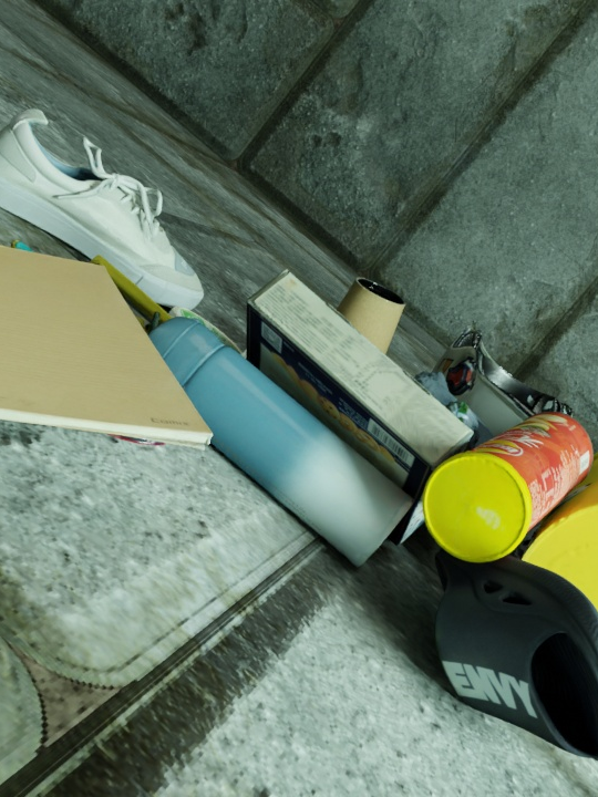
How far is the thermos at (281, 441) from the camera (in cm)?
72.3
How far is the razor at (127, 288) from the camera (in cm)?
75.6
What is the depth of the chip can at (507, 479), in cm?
73.9
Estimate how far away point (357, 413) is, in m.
0.76
